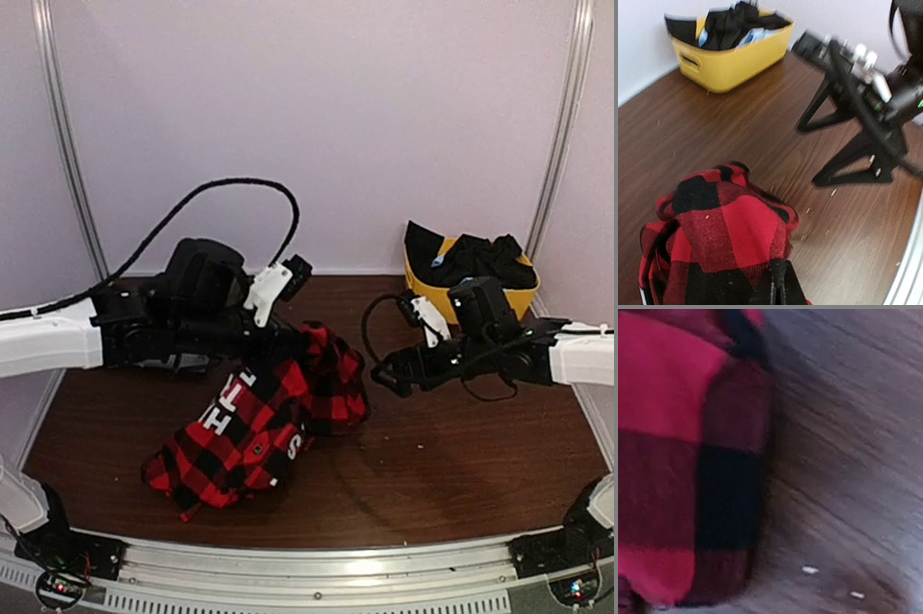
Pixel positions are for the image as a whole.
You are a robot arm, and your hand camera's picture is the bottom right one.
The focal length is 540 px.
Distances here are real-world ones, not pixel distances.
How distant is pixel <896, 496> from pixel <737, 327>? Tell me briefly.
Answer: About 9.2 cm, straight-line.
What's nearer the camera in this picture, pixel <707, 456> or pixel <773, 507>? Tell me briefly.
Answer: Should be pixel <707, 456>.
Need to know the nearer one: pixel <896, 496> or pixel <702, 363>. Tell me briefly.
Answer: Closer: pixel <702, 363>
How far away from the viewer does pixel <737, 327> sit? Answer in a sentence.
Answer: I'd say 18.9 cm.
